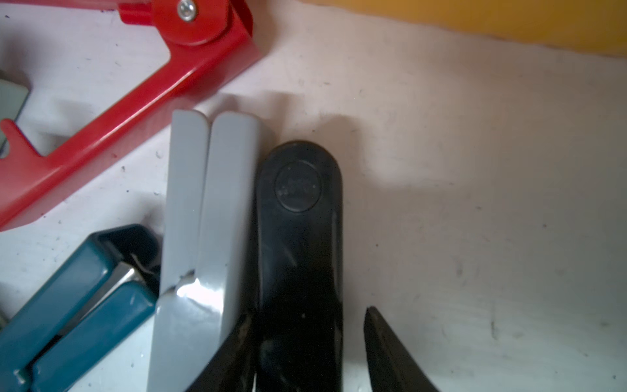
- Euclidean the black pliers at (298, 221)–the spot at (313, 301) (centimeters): 2.7
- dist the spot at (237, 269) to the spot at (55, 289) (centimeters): 7.4
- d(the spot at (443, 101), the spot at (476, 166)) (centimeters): 3.1
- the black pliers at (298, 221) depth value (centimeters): 7.7
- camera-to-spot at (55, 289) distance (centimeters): 8.7
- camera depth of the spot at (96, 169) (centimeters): 10.2
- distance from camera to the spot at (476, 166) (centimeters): 9.9
